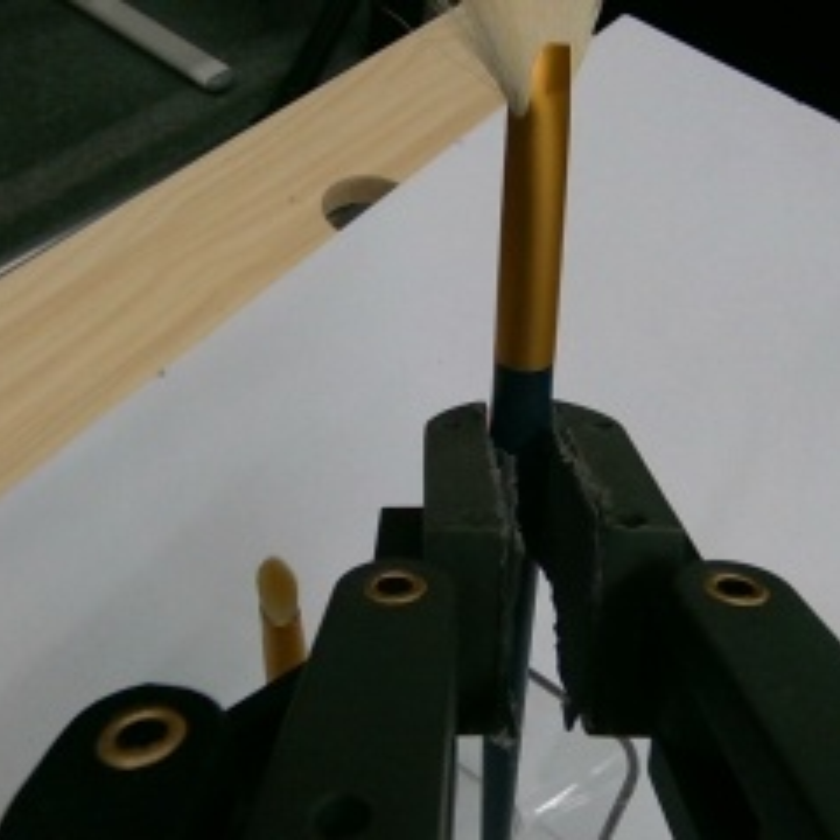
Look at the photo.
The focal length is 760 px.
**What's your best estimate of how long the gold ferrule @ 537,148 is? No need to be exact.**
Around 4cm long.

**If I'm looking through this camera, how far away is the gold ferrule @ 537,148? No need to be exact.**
Estimated at 9cm.

